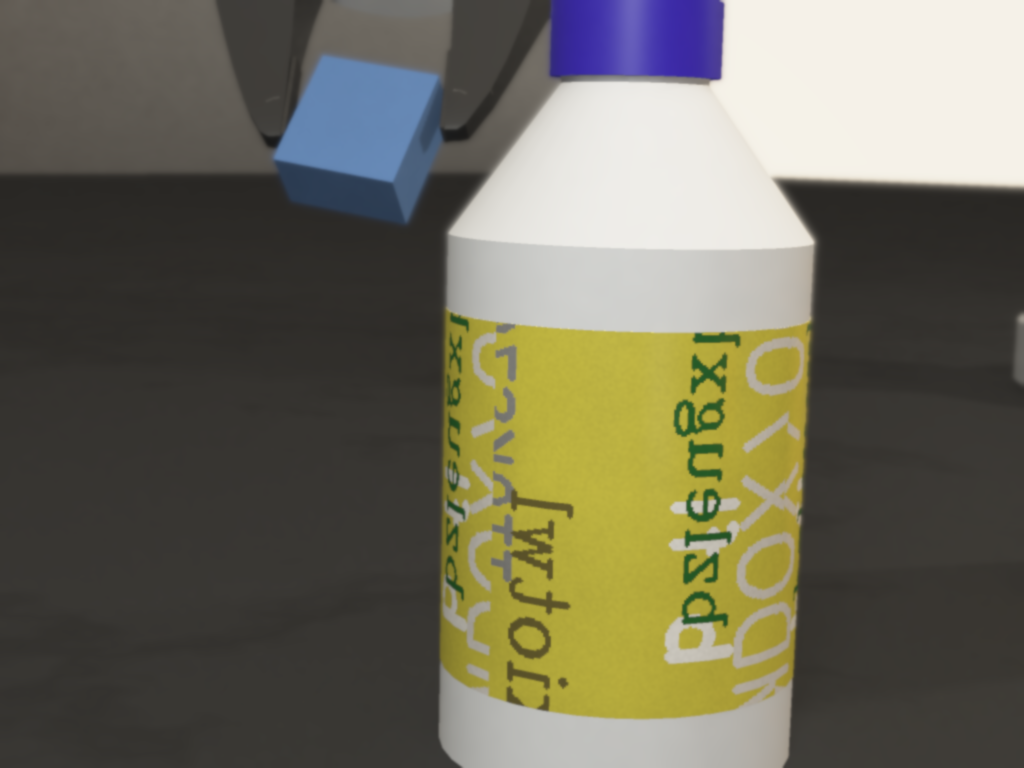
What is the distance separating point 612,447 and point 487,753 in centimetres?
5.9

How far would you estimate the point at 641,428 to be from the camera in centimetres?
26.0

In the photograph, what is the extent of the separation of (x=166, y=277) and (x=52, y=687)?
91.9cm

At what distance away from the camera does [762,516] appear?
27.1 cm

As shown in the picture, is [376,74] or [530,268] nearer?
[530,268]

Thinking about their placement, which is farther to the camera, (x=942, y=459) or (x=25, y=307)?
(x=25, y=307)

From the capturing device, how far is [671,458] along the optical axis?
10.28 inches

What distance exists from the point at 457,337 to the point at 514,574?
41mm

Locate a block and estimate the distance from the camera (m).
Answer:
(362, 139), 0.381 m

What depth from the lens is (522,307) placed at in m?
0.263

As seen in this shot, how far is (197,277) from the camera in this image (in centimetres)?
121.9

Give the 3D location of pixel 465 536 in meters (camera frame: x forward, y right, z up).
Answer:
(0.279, -0.008, -0.026)

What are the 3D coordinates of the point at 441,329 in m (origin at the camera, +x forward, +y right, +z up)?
(0.927, -0.040, 0.031)

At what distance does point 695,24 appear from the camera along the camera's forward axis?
270 millimetres

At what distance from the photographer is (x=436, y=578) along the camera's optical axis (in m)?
0.405

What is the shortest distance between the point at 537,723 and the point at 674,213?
8.7 centimetres

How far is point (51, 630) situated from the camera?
356 millimetres

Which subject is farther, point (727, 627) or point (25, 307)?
point (25, 307)
